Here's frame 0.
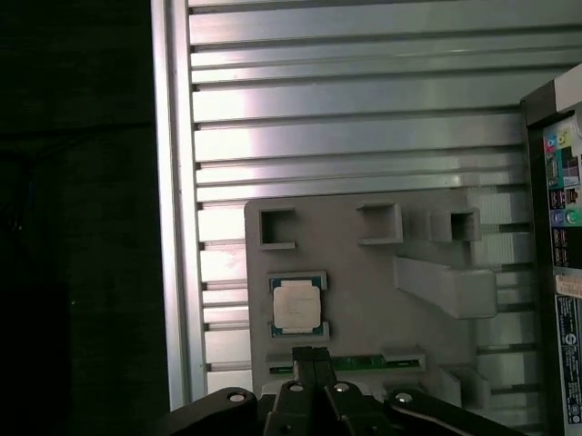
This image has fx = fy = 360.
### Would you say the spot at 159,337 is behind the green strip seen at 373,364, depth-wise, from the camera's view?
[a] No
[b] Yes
b

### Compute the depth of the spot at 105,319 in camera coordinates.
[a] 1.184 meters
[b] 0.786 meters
a

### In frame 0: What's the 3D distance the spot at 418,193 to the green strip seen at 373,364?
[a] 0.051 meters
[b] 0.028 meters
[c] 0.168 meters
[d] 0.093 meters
c

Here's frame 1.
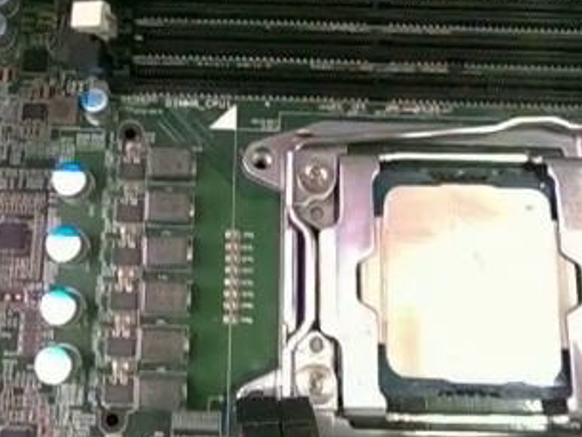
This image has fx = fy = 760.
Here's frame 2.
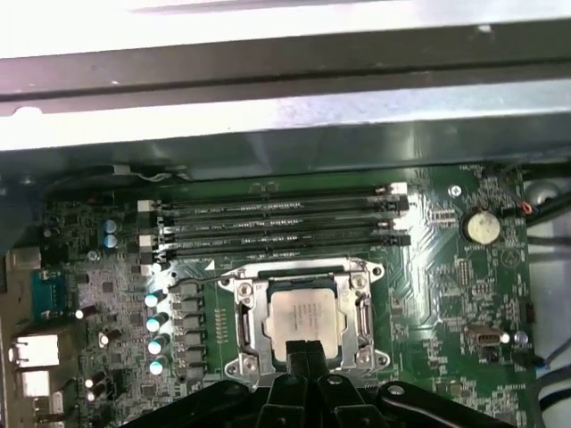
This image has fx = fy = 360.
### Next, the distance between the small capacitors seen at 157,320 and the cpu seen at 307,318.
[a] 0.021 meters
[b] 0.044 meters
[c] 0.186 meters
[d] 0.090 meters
d

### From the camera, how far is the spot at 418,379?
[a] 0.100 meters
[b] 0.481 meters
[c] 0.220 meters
c

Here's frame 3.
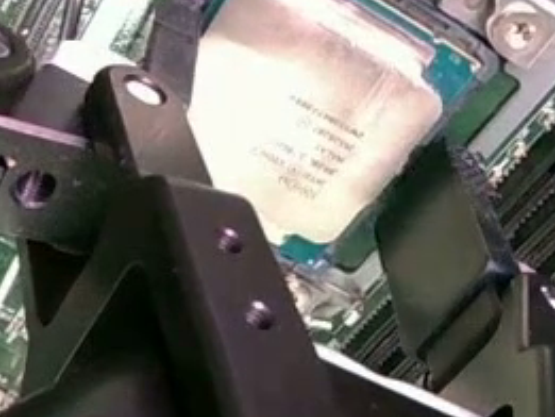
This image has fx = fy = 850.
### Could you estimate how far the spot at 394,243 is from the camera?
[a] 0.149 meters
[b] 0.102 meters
a

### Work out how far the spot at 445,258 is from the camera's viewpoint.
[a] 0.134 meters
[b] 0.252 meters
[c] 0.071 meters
a

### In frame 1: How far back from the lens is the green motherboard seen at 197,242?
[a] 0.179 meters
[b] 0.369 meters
a

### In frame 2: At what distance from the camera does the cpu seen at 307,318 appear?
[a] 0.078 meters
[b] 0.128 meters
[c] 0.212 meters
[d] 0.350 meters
c

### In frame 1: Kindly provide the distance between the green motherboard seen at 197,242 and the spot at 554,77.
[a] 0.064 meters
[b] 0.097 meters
b

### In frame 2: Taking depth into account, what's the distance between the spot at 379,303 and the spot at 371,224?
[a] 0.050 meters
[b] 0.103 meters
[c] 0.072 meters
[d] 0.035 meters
a

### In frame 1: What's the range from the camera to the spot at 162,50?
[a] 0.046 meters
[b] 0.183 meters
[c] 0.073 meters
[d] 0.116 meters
b

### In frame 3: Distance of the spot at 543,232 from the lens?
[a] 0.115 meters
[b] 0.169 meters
b

